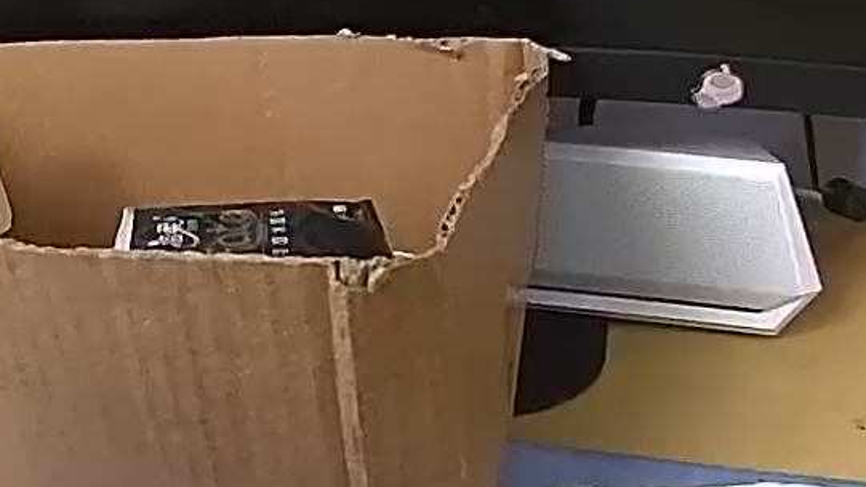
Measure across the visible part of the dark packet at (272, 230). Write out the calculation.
True size ≈ 6.4 cm
Opposite edges: (117, 230), (383, 230)
Size in pixels = 383 − 117 = 266 px
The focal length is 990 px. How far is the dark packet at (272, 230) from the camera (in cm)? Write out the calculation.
Distance from the camera = focal length × true size / size in pixels = 990 × 6.4 / 266 = 23.8 cm
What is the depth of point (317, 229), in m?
0.228
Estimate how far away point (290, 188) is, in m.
0.349
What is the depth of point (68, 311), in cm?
19.6
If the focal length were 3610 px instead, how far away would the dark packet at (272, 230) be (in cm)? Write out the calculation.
Distance from the camera = focal length × true size / size in pixels = 3610 × 6.4 / 266 = 86.9 cm
